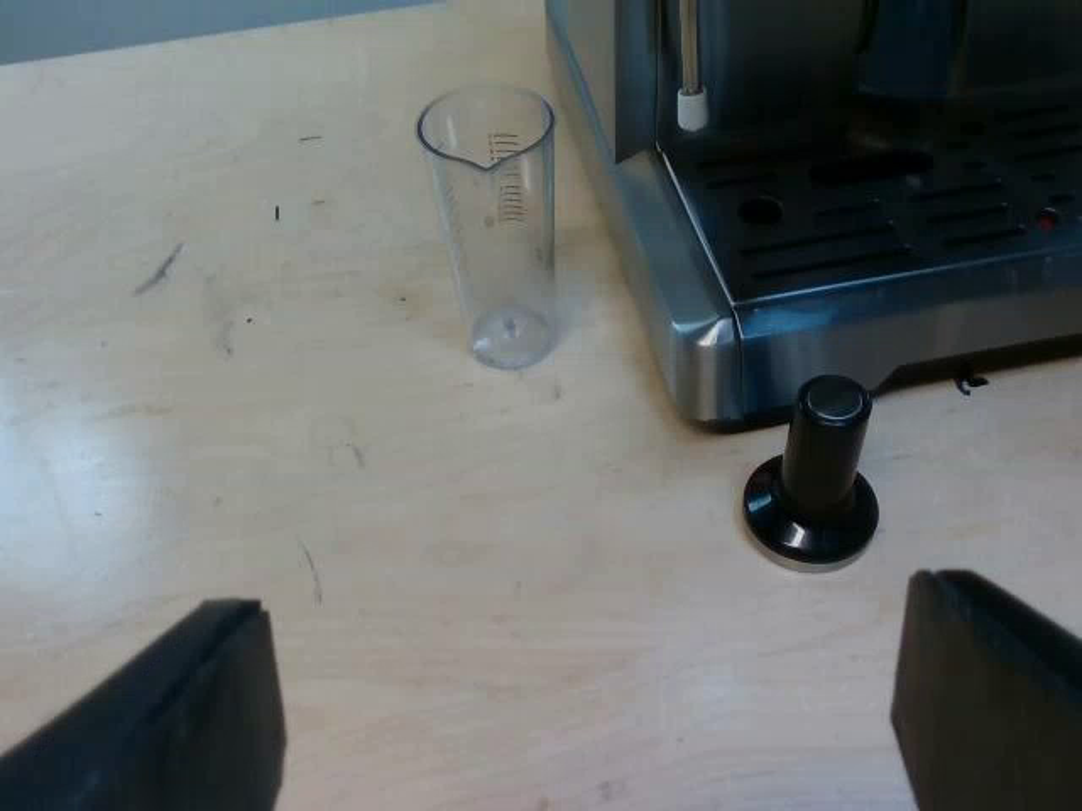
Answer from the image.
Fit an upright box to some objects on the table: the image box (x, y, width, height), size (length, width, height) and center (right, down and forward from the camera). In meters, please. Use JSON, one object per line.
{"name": "black coffee tamper", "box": [744, 375, 135, 196], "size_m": [0.048, 0.035, 0.070], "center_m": [0.099, 0.025, 0.363]}

